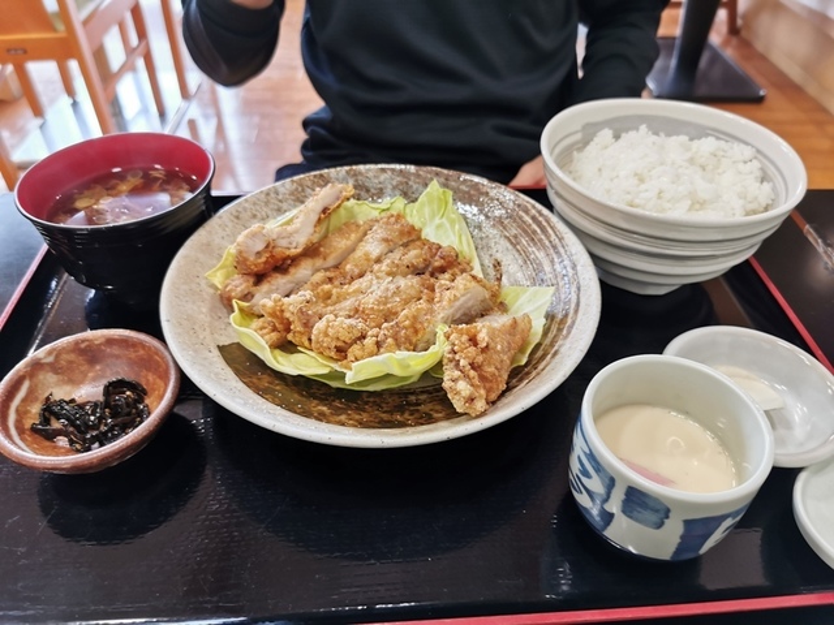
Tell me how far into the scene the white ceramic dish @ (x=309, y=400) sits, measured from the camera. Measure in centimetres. Approximately 47.6cm.
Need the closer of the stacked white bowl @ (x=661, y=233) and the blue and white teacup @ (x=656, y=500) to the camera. It looks like the blue and white teacup is nearer.
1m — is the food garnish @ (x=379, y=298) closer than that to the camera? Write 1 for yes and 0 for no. 1
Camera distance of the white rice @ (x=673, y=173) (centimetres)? 54.7cm.
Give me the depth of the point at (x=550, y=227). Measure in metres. About 0.543m from the camera.
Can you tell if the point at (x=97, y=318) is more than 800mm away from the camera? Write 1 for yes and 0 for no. 0
